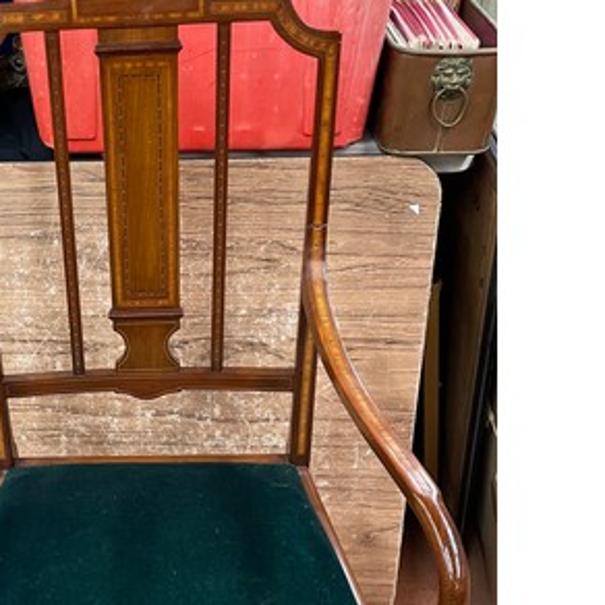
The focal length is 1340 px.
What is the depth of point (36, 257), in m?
1.725
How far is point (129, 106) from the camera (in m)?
1.451
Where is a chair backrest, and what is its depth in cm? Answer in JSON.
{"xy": [143, 181], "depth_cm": 148.6}
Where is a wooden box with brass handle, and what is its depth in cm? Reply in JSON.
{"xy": [438, 94], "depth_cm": 158.7}
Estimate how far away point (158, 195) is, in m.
1.491
